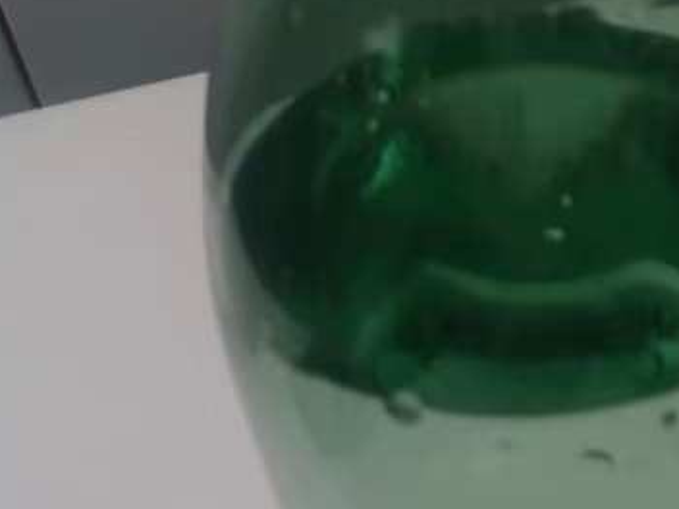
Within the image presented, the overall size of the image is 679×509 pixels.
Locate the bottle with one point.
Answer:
[527,301]

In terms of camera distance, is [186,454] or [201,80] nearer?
[186,454]

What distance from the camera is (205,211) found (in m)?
0.37

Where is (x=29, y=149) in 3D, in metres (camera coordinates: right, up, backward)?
(-0.105, 0.036, -0.416)

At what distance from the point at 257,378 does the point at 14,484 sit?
65 millimetres

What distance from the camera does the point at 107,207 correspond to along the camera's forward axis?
0.39 metres

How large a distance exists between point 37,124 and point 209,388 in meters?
0.15

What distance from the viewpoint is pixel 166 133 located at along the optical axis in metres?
0.41

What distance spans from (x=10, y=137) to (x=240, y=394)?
0.16 meters

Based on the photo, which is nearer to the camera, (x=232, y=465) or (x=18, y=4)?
(x=232, y=465)

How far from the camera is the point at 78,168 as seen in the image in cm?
40.3

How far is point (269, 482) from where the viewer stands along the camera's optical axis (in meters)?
0.29

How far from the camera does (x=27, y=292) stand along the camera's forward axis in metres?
0.36

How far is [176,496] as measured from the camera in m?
0.29

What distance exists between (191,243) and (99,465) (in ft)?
0.28

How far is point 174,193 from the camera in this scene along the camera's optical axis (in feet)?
1.26

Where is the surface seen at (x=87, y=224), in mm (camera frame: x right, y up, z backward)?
(-79, 9, -380)
